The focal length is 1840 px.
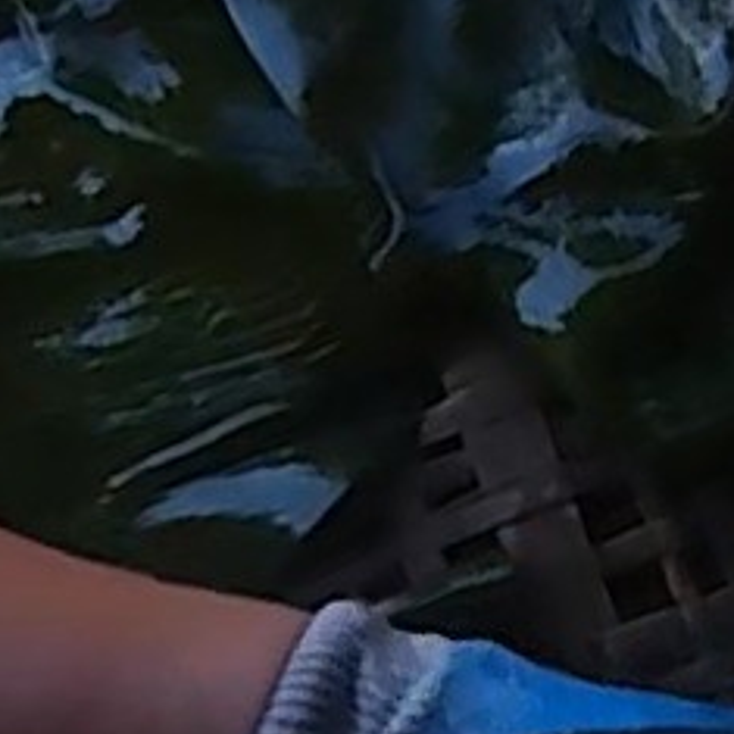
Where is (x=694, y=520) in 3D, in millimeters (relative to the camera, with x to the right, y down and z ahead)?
(85, 40, 477)

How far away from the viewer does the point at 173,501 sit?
1.584ft

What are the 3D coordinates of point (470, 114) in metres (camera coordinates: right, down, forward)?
(0.027, -0.067, 0.487)

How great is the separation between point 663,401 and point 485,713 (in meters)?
0.145

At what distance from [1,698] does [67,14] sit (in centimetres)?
23.5

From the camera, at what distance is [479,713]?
13.09 inches

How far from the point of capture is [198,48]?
494mm

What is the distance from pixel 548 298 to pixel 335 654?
0.154 meters

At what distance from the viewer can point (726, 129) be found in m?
0.459

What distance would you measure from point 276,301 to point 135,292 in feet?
0.125

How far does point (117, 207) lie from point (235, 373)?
0.185 feet

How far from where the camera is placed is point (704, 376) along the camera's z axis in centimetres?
45.9

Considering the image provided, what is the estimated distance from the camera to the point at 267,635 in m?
0.340

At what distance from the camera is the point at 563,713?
1.094ft

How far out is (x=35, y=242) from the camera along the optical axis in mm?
501

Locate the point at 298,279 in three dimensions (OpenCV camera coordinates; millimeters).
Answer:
(-18, -23, 486)

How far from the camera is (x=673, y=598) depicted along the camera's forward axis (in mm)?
474
